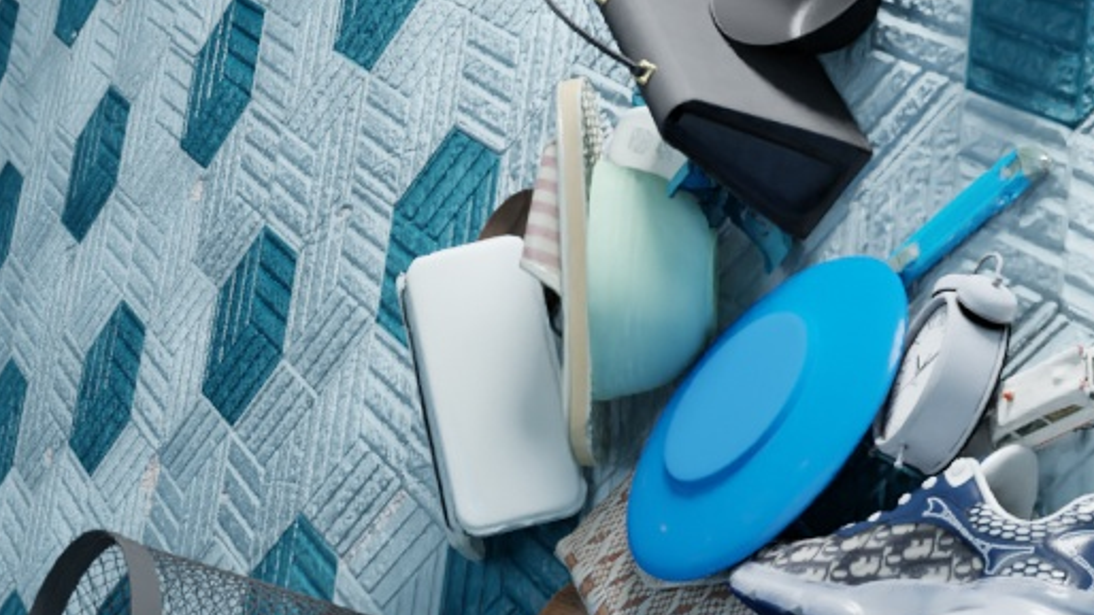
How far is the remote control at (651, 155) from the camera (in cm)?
132.2
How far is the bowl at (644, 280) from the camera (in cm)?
122.8
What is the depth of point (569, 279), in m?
1.278
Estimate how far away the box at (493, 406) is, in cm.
137.6
